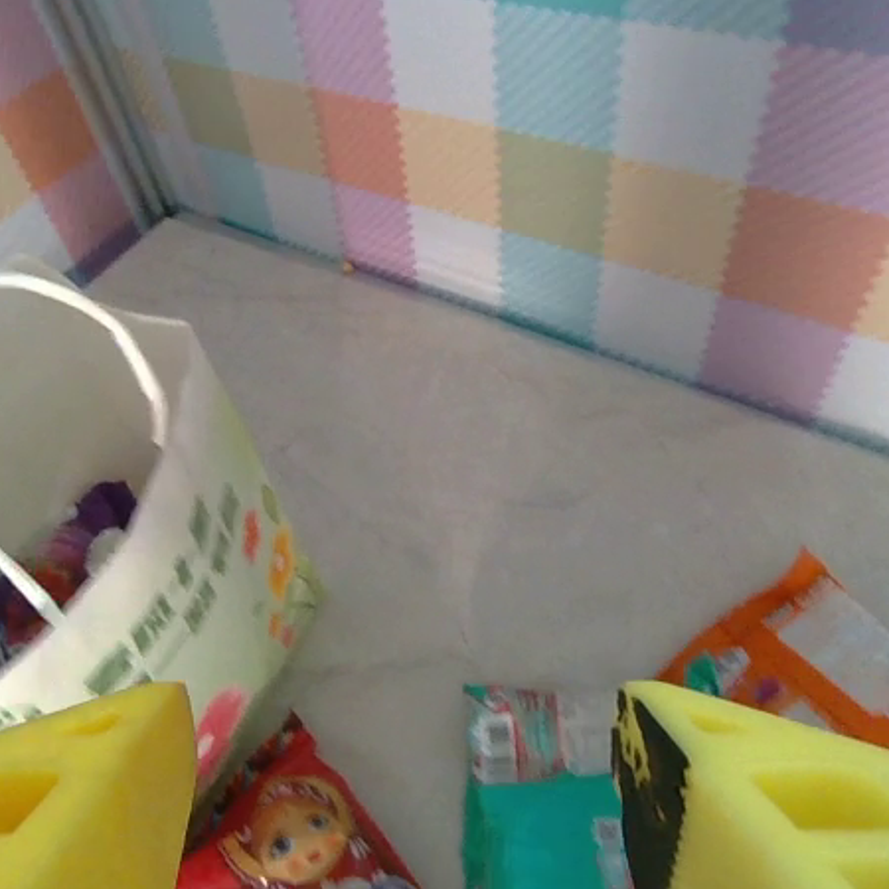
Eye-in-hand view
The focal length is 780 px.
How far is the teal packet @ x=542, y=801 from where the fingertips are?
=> 35.3cm
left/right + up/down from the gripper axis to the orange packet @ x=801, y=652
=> right 22.6cm, then down 22.9cm
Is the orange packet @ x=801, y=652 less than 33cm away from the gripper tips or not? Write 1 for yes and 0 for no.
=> 0
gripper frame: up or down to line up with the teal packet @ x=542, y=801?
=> down
